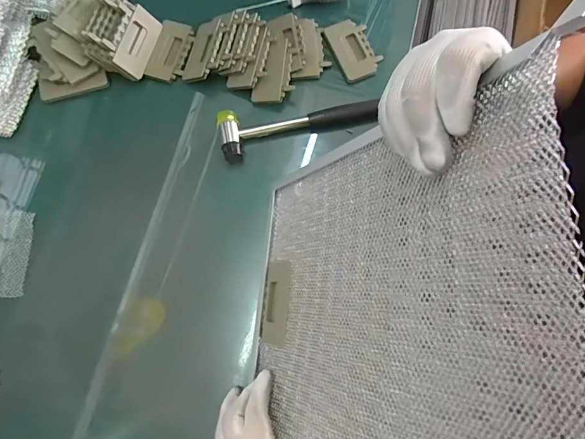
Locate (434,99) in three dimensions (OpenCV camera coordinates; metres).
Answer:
(0.082, -0.069, 0.223)

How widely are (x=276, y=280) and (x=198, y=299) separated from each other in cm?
72.2

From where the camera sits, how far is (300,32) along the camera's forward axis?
515 millimetres

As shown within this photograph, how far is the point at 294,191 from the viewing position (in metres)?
0.438

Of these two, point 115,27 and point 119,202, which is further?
point 119,202

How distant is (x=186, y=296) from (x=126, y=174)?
351mm

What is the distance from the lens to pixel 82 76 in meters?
0.520

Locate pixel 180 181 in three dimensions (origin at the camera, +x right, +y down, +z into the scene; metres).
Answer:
(-0.297, -0.103, 1.085)

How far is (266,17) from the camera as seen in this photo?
1.824ft

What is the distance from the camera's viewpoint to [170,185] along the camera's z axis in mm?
1054

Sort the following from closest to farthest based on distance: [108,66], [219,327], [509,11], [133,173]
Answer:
[108,66]
[509,11]
[133,173]
[219,327]

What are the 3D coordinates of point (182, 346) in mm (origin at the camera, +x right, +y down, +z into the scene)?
(-285, 330, 1054)

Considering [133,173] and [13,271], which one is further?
[133,173]

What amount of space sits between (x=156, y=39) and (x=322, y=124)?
0.248 meters

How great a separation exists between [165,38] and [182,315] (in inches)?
28.92

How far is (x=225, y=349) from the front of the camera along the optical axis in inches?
43.45

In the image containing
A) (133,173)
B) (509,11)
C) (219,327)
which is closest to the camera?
(509,11)

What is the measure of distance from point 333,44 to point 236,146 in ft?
0.637

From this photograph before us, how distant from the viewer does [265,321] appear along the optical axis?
438 mm

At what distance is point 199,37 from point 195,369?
0.825m

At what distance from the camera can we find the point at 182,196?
1090 millimetres

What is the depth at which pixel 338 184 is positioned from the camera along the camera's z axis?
0.361 metres
